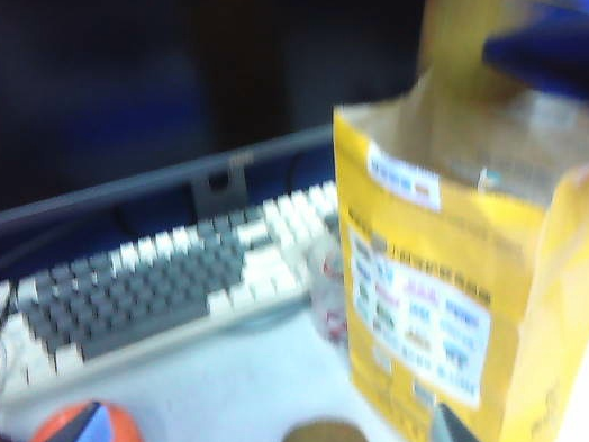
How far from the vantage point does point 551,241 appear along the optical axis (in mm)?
234

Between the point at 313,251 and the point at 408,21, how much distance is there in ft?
0.83

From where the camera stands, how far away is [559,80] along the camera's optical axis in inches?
8.07

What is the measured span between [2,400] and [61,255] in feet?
0.62

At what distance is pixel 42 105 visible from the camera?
392 millimetres

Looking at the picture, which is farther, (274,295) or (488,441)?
(274,295)

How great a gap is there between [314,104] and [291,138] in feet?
0.13

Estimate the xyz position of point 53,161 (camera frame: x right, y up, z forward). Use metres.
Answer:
(-0.193, 0.048, 0.420)

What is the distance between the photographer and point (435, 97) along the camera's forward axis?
0.31 m

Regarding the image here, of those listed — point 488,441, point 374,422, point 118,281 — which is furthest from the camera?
point 118,281

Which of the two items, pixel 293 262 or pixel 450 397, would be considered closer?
pixel 450 397

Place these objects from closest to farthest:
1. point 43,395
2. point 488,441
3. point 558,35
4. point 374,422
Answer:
point 558,35, point 488,441, point 374,422, point 43,395

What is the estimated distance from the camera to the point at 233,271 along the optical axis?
0.56m

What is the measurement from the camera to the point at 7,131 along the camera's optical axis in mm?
392

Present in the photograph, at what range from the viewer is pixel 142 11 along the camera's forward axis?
38.3cm

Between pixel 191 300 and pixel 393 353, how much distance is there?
24.4cm

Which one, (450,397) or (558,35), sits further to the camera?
(450,397)

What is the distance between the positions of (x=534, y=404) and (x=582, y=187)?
0.498 feet

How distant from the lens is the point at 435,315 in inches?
12.29

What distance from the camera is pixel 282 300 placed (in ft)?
1.79

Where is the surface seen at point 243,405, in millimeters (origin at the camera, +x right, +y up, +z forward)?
(-46, -168, 475)

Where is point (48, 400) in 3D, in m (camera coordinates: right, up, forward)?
(-0.228, -0.167, 0.494)

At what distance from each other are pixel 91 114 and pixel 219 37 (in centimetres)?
11.9
